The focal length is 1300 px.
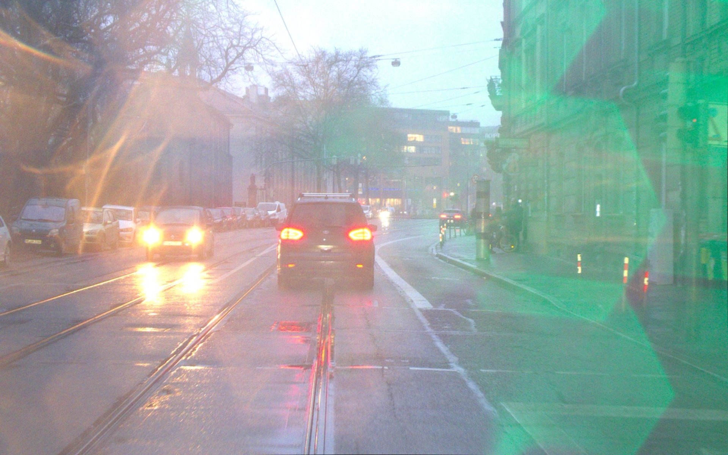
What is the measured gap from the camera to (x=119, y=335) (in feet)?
49.1

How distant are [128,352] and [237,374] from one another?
5.82ft

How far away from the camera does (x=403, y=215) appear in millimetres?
23848

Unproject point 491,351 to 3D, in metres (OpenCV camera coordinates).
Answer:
(1.44, 1.41, 14.35)

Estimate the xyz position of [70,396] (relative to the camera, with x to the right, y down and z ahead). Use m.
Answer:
(-2.31, 1.36, 10.31)

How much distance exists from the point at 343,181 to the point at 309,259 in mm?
1546

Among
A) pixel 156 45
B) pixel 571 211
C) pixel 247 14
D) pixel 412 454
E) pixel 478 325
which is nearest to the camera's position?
pixel 412 454

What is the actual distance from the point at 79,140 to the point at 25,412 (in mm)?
47158

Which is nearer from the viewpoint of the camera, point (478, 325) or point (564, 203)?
point (478, 325)

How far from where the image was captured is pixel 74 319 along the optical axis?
17329mm

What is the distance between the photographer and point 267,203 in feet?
78.0

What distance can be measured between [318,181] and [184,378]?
12.4 meters

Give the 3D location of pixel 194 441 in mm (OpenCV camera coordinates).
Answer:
(-1083, 1408, 8433)

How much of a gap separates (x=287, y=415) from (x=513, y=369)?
3.95 meters

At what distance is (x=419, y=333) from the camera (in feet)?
52.3

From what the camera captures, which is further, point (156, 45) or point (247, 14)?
point (247, 14)

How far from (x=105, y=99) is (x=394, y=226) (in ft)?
111

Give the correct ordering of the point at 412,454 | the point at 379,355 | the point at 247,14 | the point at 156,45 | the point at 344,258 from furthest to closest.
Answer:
1. the point at 247,14
2. the point at 156,45
3. the point at 344,258
4. the point at 379,355
5. the point at 412,454

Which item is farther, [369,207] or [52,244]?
[52,244]

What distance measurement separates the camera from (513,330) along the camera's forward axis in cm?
1698

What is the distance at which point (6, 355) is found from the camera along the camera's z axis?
1283 cm

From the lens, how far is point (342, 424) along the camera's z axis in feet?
29.7

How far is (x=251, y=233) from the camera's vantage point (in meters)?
23.7
